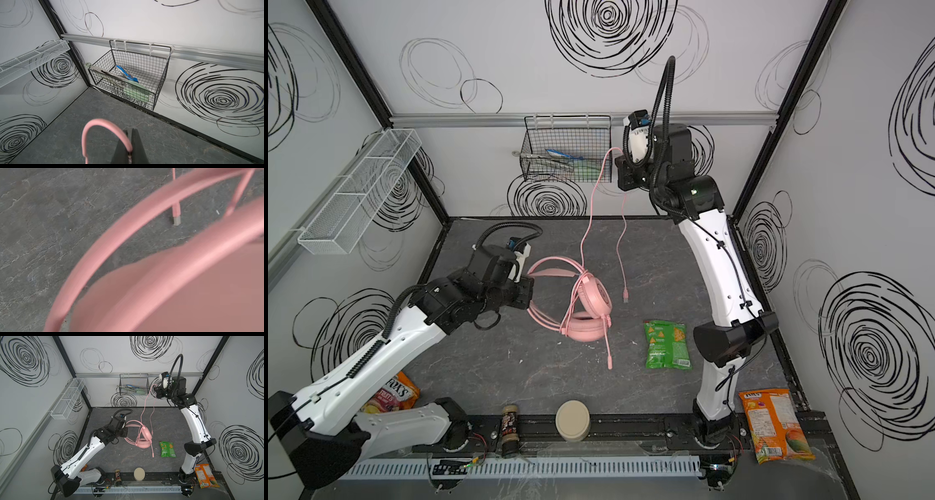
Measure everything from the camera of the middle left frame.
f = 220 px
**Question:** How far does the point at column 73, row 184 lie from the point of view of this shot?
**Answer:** 371 millimeters

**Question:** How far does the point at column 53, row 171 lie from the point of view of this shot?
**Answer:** 363 millimeters

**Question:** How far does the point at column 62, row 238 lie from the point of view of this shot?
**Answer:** 343 millimeters

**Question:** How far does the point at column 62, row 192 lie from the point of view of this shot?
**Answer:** 360 millimeters

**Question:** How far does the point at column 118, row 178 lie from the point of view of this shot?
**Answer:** 406 millimeters

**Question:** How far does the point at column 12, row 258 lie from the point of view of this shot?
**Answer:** 306 millimeters

